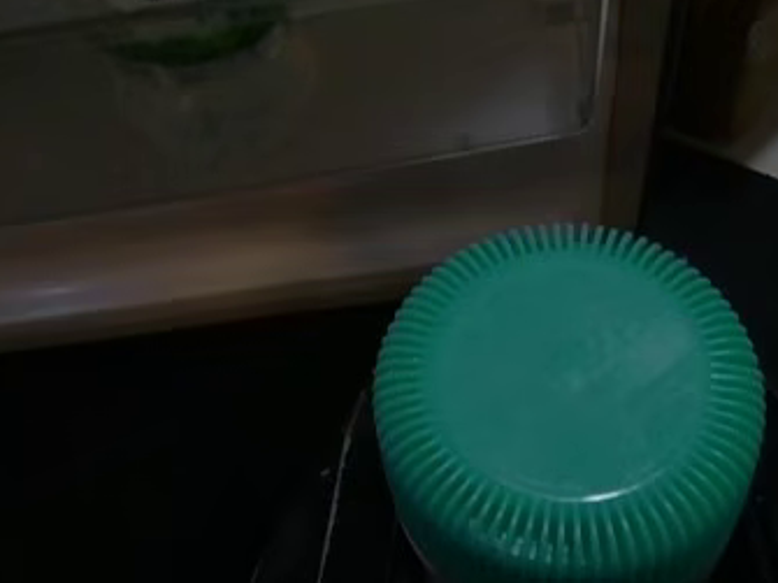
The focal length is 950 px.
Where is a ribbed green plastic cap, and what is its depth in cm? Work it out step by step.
Position in the image: (570, 382)
Opposite edges: (386, 472), (760, 379)
Apparent size = sqrt((760 - 386)^2 + (472 - 379)^2) = 385 px
Physical size: about 3.0 cm
Depth = focal length * physical size / apparent size = 950 * 3.0 / 385 = 7.4 cm
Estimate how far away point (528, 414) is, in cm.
7.0
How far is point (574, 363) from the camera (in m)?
0.073
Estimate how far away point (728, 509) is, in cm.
6.8
